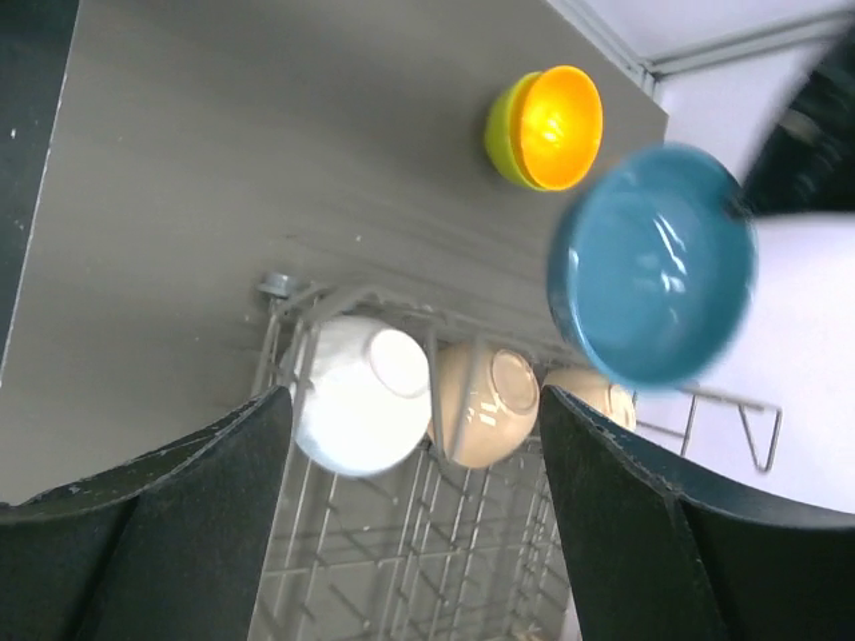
- How far in front of the end effector tip, along its axis, is the blue bowl at x=651, y=266?
[a] 0.088 m
[b] 0.127 m
- b
- how far ahead of the gripper tips is the beige bowl at x=500, y=413 along its axis
[a] 0.036 m
[b] 0.135 m
[c] 0.056 m
[d] 0.087 m
- b
- How far laterally do the gripper fingers have to travel to be aligned with the blue bowl at x=651, y=266?
[a] 0.126 m to the right
[b] 0.126 m to the left
- a
- does the tool need to go right to center on the beige bowl at x=500, y=413
[a] Yes
[b] No
- a
